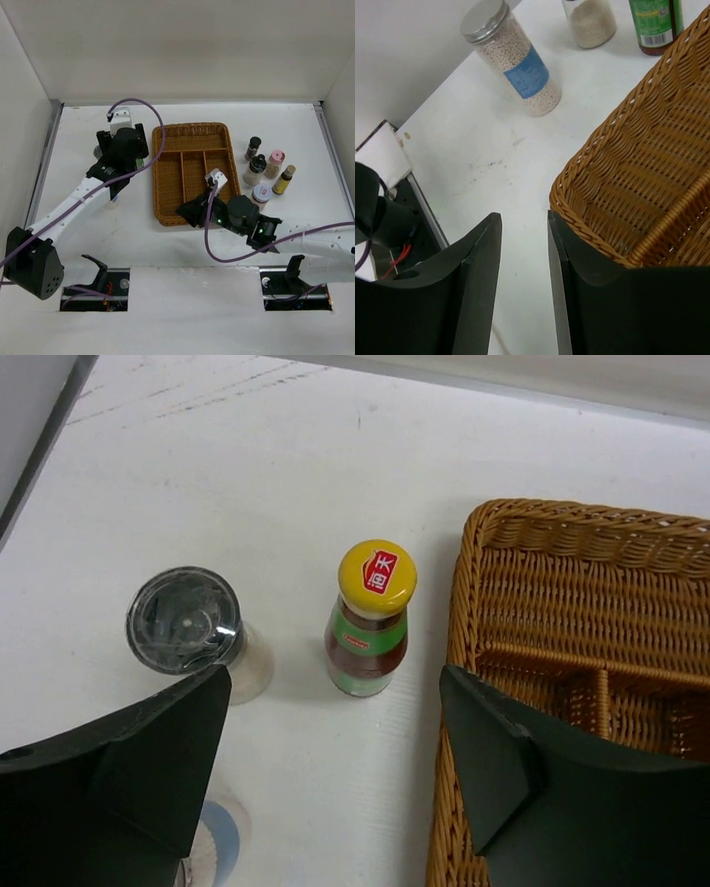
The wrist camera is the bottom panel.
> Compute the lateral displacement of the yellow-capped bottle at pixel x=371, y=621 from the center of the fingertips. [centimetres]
Maybe 1.6cm right.
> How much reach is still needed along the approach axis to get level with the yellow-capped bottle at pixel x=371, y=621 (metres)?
Close to 0.044m.
